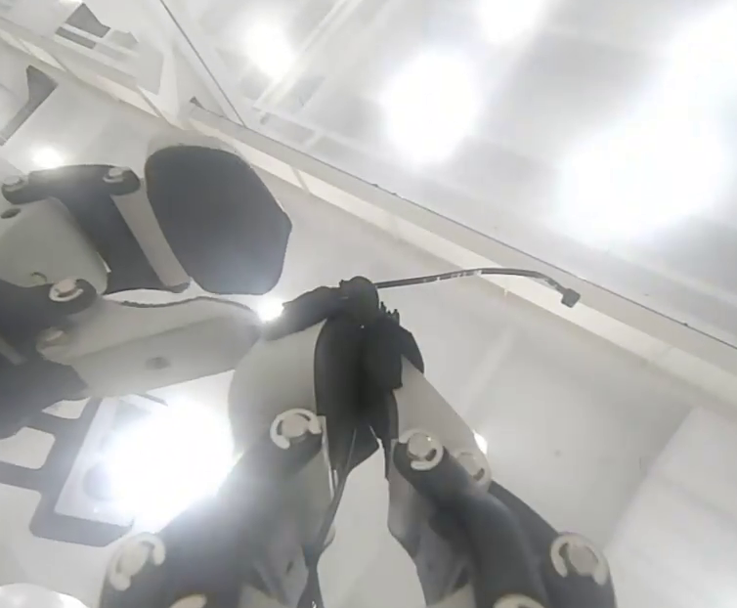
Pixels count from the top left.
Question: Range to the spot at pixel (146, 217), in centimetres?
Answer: Depth: 17.5 centimetres.

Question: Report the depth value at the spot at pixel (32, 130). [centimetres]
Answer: Depth: 544.0 centimetres.

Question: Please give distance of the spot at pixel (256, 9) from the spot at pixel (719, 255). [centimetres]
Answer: I'd say 451.0 centimetres.

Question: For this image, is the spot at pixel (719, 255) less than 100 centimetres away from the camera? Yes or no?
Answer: No

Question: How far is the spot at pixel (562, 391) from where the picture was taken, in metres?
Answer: Maybe 3.088 metres.

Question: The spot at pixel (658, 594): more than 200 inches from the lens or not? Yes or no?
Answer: No

